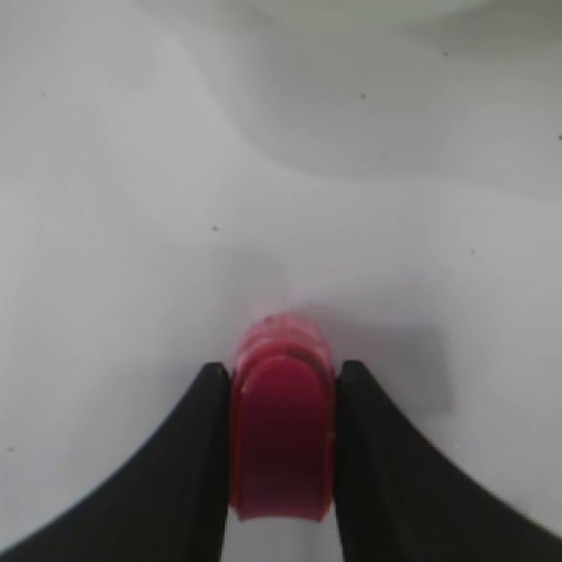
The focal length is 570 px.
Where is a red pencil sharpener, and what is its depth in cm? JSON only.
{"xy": [282, 451], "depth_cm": 10.4}
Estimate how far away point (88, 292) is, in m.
0.134
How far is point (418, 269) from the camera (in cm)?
13.2
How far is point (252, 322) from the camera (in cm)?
13.3
